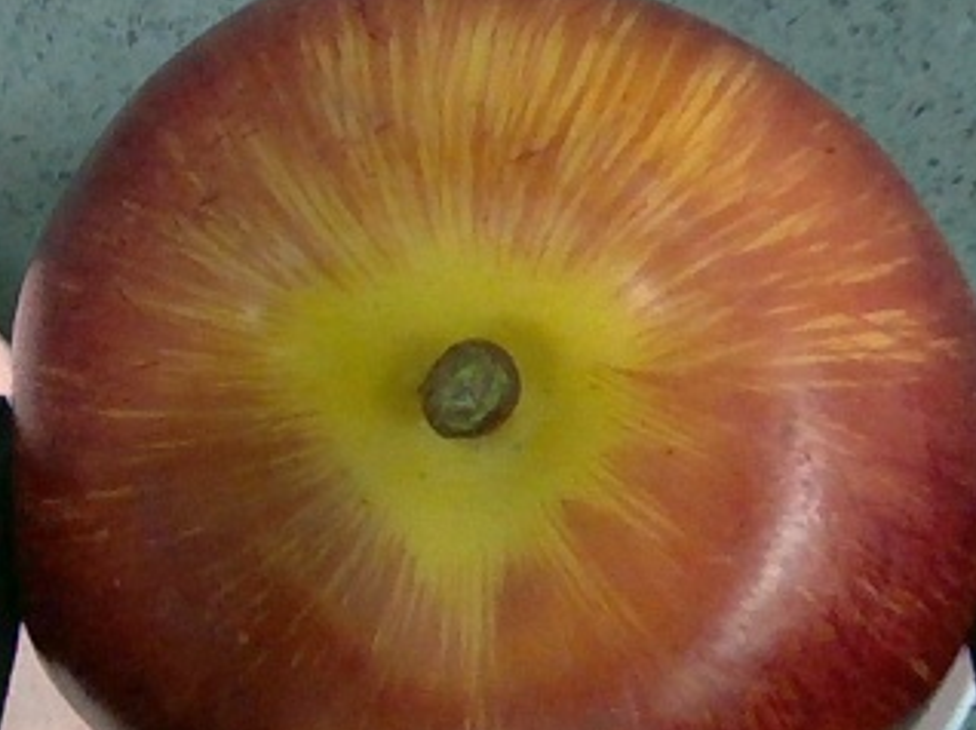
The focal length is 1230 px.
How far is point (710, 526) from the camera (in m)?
0.08
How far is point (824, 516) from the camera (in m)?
0.08
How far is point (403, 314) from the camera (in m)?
0.08
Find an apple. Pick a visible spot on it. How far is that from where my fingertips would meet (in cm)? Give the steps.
Where the fingertips would meet: pixel (487, 450), depth ≈ 10.2 cm
Apple: pixel (504, 384), depth ≈ 8.1 cm
Ahead = object depth - fingertip depth = 8.1 - 10.2 = -2.1 cm
Right of the fingertips ≈ -0.1 cm
Down from the fingertips ≈ -0.8 cm
Distance = √(ahead² + right² + down²) = √((-2.1)² + (-0.1)² + (-0.8)²) = 2.2 cm
